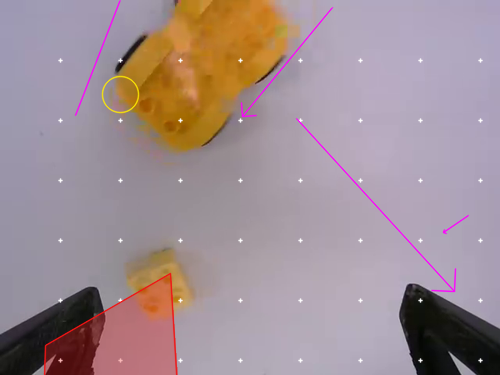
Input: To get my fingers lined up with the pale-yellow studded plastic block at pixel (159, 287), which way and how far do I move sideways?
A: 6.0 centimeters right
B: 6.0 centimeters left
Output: B
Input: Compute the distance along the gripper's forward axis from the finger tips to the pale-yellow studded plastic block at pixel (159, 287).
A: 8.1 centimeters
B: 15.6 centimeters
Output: A
